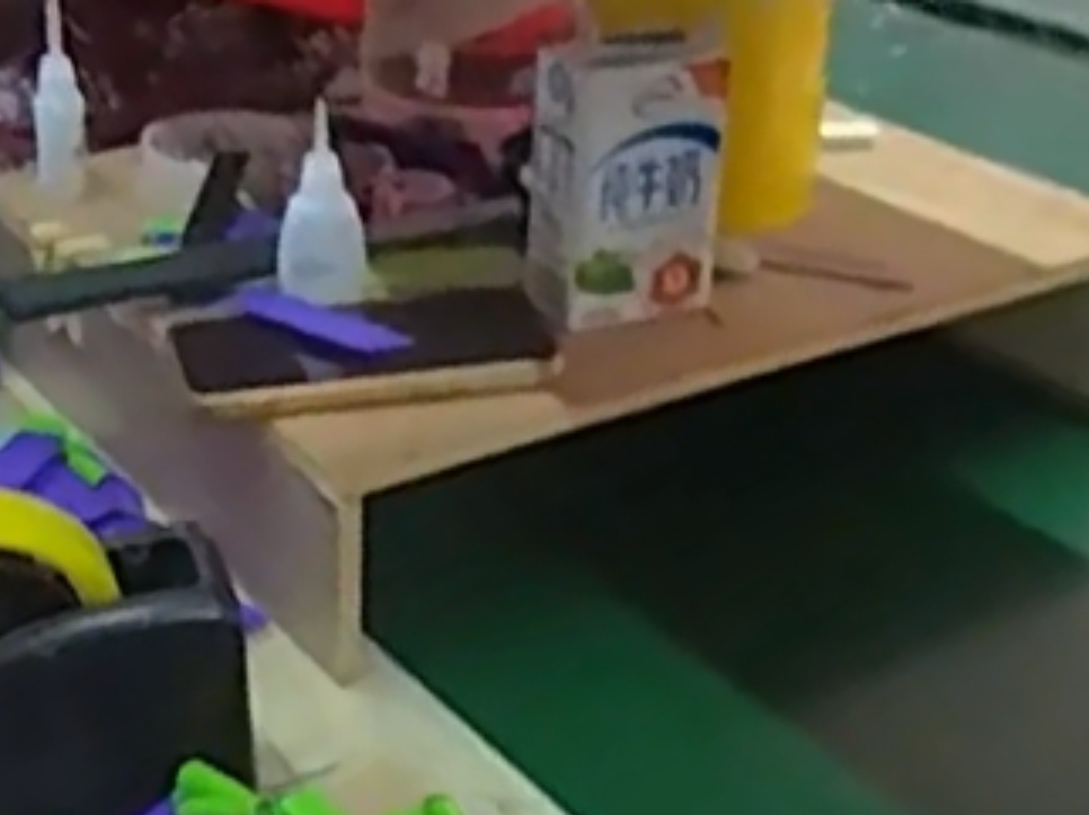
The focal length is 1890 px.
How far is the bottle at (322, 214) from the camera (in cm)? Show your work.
Opposite edges: (322, 96), (322, 305)
True size ≈ 8.5 cm
Size in pixels = 305 − 96 = 209 px
Distance = focal length × true size ÷ size in pixels = 1890 × 8.5 ÷ 209 = 76.9 cm
